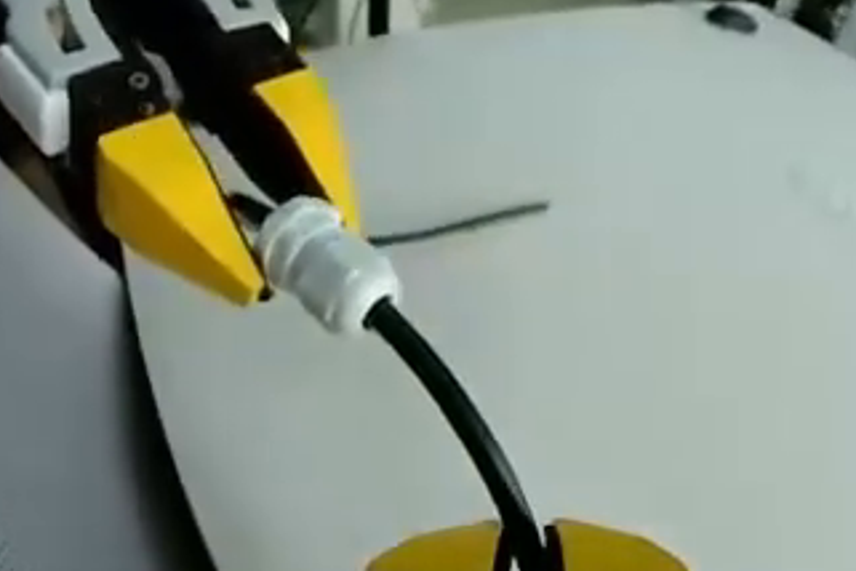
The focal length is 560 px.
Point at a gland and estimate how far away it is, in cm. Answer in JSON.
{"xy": [318, 260], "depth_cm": 10.9}
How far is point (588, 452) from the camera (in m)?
0.29
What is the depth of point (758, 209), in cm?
47.5
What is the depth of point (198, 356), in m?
0.30
